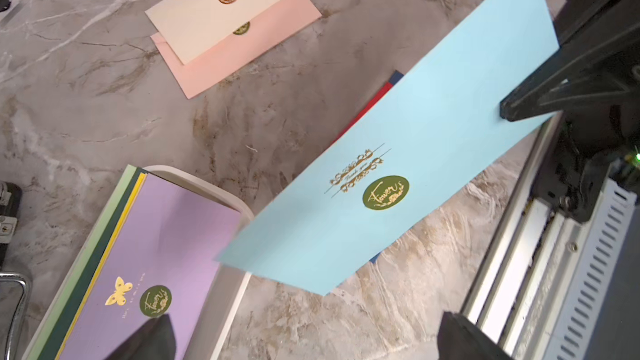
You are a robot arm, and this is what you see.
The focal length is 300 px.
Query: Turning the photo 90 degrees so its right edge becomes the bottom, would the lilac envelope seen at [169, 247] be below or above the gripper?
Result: Above
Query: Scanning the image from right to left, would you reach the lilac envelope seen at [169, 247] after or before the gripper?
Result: After
